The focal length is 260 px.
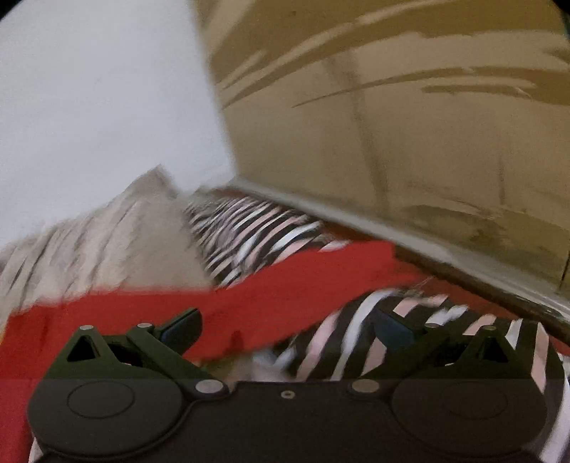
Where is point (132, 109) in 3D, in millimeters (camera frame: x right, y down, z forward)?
(-736, -640, 981)

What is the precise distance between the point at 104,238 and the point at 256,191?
0.64 meters

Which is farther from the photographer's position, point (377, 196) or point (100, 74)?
point (100, 74)

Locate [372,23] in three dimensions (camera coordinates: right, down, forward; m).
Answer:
(0.136, -0.358, 0.300)

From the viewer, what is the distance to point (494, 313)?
0.23 meters

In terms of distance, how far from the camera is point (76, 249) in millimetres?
374

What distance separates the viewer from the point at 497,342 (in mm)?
65

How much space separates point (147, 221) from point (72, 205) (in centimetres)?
97.1

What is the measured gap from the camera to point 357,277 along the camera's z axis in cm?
24.4

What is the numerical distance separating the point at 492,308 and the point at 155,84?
142.6 cm

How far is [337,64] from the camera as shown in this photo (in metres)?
0.42

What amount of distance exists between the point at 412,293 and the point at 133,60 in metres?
1.43

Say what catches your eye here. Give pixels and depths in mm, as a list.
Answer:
- board (409, 124): 357 mm
- striped cloth (256, 235): 379 mm

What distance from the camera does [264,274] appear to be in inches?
11.41

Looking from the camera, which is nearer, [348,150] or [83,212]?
[348,150]

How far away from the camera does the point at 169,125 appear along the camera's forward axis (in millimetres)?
1091

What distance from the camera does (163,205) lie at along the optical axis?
53.2cm

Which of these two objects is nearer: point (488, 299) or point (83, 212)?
point (488, 299)
